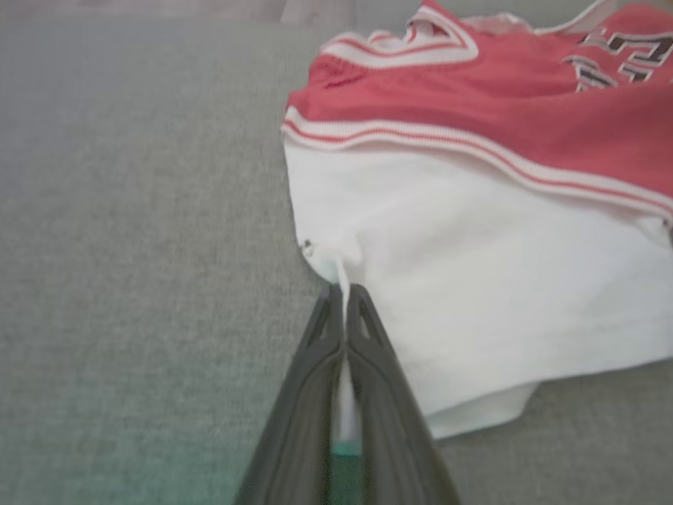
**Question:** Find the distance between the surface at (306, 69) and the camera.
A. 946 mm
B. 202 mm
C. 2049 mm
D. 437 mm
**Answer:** B. 202 mm

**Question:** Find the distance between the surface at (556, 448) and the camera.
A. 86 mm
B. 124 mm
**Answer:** A. 86 mm

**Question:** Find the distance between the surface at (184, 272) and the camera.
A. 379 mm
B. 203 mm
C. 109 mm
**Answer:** C. 109 mm

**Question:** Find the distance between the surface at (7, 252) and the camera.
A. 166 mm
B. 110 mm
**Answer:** B. 110 mm

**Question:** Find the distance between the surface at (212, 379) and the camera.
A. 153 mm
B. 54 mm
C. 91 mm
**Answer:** C. 91 mm

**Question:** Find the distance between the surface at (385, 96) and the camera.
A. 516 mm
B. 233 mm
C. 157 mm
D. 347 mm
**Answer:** C. 157 mm

